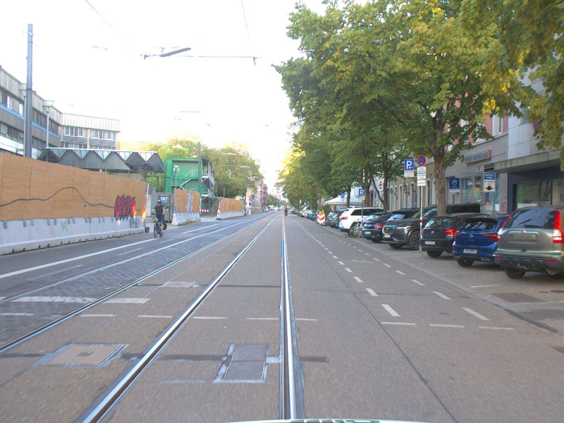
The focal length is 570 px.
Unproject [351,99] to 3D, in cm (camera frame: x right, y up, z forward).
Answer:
(254, 390, 2075)

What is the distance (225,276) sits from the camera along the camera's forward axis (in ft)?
42.2

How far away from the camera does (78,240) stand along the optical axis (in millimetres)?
24300

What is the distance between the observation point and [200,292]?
10.4 meters

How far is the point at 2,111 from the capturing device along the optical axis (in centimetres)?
6667

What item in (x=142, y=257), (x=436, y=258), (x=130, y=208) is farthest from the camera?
(x=130, y=208)

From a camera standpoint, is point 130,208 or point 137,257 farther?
point 130,208

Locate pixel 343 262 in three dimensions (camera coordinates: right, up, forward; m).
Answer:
(1.86, -1.47, 17.08)

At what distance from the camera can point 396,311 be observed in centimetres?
890

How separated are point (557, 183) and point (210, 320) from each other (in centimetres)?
1879

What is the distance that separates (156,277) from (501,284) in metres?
7.59

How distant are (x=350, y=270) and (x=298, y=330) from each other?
307 inches

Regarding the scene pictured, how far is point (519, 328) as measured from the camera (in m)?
8.04

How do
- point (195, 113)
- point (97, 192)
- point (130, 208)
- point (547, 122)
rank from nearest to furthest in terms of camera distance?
point (547, 122), point (97, 192), point (130, 208), point (195, 113)

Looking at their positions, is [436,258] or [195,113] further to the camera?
[195,113]

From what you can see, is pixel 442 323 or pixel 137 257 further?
pixel 137 257

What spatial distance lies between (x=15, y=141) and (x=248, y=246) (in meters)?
59.9

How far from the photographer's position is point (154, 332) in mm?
7108

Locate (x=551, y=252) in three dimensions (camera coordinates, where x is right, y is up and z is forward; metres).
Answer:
(5.76, -0.83, 11.94)

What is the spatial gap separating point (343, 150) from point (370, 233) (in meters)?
8.40

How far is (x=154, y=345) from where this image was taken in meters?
6.56

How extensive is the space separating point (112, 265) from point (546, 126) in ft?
35.9

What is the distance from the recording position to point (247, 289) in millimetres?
10955
